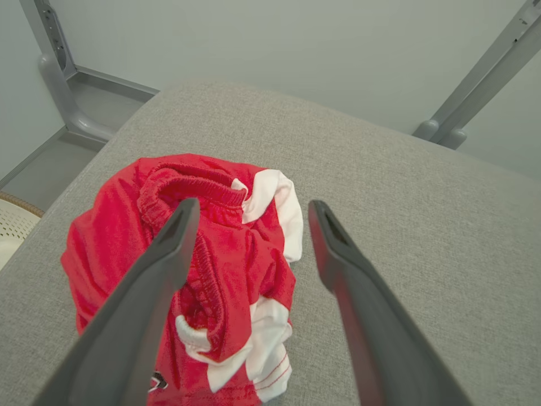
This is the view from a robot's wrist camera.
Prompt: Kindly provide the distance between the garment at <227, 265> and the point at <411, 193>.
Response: 9.0 in

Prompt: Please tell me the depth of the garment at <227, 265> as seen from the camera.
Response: 6.6 in

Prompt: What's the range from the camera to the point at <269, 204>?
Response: 9.7 in

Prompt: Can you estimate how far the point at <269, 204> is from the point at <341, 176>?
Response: 3.9 in

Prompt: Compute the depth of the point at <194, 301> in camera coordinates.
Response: 6.2 in

